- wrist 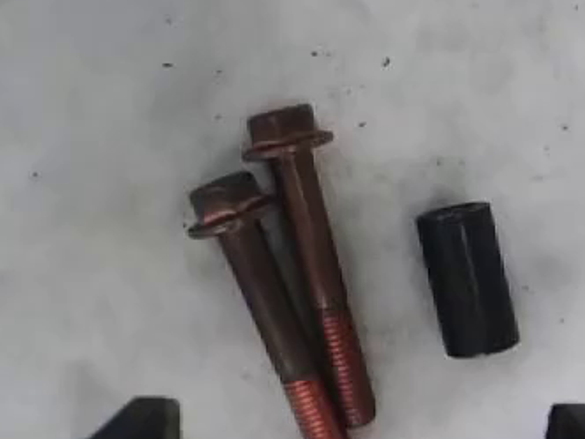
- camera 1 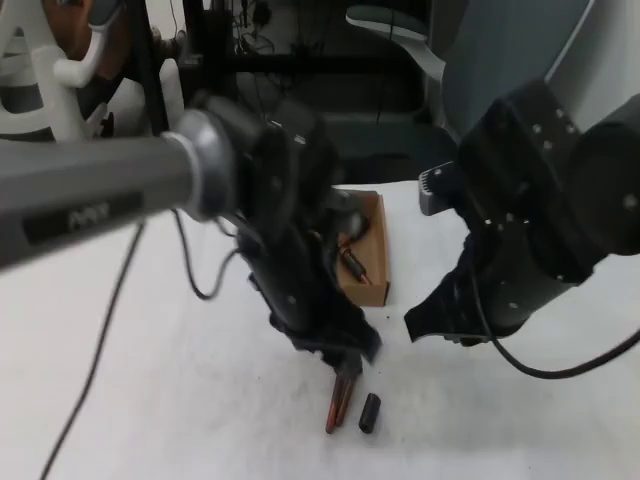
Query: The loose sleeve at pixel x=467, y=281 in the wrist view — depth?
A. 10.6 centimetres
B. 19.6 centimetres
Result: B
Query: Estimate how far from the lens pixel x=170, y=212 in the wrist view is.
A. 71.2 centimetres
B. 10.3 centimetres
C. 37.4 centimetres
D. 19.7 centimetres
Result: D
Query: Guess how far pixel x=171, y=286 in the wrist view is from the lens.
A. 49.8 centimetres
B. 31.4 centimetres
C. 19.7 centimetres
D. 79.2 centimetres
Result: C
